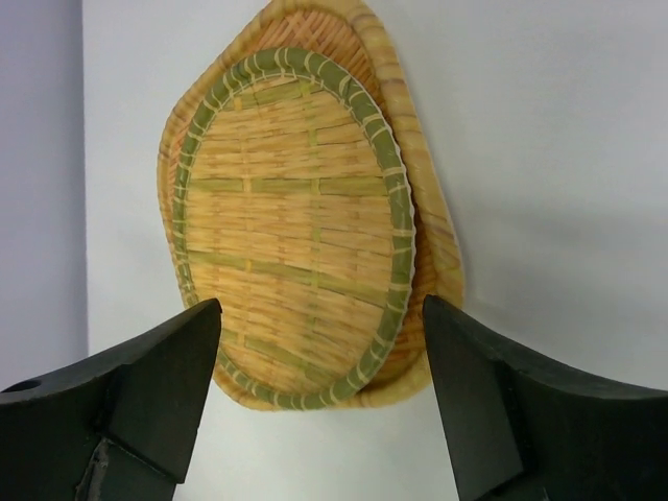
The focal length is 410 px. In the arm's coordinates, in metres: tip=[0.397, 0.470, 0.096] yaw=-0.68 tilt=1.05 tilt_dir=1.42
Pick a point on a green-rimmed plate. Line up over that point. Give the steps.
Green-rimmed plate: at (293, 231)
Going straight down, the gripper lands at: (366, 298)
Offset right in the image ≈ -0.047 m
Offset up in the image ≈ 0.029 m
Image right, in the arm's axes = (cos(yaw), sin(yaw)) = (cos(-0.68), sin(-0.68)) = (0.778, -0.629)
Image up, in the arm's axes = (-sin(yaw), cos(yaw)) = (0.629, 0.778)
Move = offset right * image right + offset up * image up = -0.047 * (0.778, -0.629) + 0.029 * (0.629, 0.778) = (-0.018, 0.052) m
Target = tip + move = (0.397, 0.470) + (-0.018, 0.052) = (0.379, 0.522) m
Length of the move = sqrt((-0.018)^2 + 0.052^2) = 0.055 m
Lined up before the move (within 0.02 m)? 0.055 >= 0.02, so no
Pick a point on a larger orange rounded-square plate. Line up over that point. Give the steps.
Larger orange rounded-square plate: at (437, 252)
Going straight down, the gripper lands at: (366, 298)
Offset right in the image ≈ 0.030 m
Offset up in the image ≈ 0.019 m
Image right, in the arm's axes = (cos(yaw), sin(yaw)) = (cos(-0.68), sin(-0.68)) = (0.778, -0.629)
Image up, in the arm's axes = (-sin(yaw), cos(yaw)) = (0.629, 0.778)
Move = offset right * image right + offset up * image up = 0.030 * (0.778, -0.629) + 0.019 * (0.629, 0.778) = (0.035, -0.004) m
Target = tip + move = (0.397, 0.470) + (0.035, -0.004) = (0.432, 0.466) m
Length of the move = sqrt(0.035^2 + (-0.004)^2) = 0.035 m
Lined up before the move (within 0.02 m)? 0.035 >= 0.02, so no
